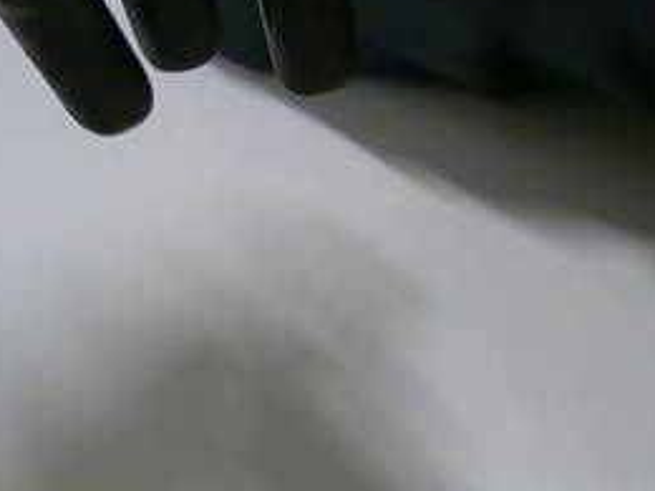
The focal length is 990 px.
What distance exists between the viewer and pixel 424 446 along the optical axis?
0.202 meters

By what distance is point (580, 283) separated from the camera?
0.796 feet

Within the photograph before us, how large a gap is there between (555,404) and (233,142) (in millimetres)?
147

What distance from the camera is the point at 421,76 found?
0.341 meters

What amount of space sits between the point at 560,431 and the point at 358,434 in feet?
0.139

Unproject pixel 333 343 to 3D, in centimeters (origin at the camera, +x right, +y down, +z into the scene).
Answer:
(0.2, 2.3, 23.2)

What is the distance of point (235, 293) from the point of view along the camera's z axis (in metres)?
0.251

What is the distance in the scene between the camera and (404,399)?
0.704 feet

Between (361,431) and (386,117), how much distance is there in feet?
0.462

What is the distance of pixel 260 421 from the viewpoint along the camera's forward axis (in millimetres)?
213

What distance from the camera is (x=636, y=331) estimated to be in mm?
226

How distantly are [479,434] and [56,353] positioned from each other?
101mm

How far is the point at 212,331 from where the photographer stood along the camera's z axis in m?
0.240

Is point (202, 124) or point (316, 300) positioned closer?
point (316, 300)

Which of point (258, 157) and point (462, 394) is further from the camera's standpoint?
point (258, 157)

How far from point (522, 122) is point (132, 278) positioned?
5.18 inches

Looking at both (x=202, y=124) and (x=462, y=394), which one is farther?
(x=202, y=124)

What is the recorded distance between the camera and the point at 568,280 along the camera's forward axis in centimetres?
24.4

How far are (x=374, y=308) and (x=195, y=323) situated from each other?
0.043 metres

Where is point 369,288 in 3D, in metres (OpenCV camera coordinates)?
(0.011, 0.011, 0.249)

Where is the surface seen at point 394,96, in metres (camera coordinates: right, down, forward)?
(0.023, -0.049, 0.332)
